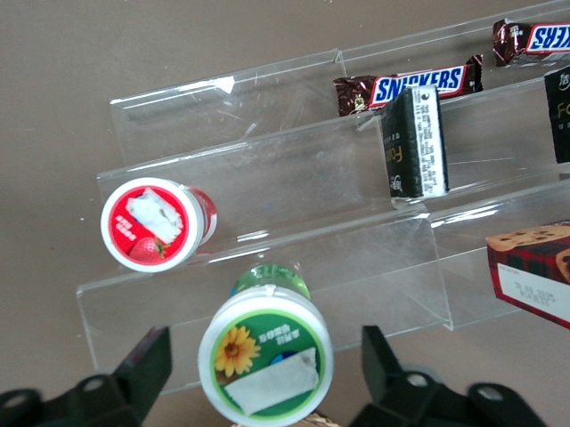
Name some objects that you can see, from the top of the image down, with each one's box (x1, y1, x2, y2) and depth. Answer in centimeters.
clear acrylic display stand: [77, 2, 570, 391]; 36.7 cm
brown candy bar: [493, 20, 570, 67]; 32.5 cm
brown candy bar: [334, 55, 483, 116]; 32.5 cm
black small box: [380, 85, 449, 198]; 22.8 cm
red cookie box: [486, 220, 570, 329]; 18.1 cm
green lidded container: [198, 264, 334, 427]; 13.6 cm

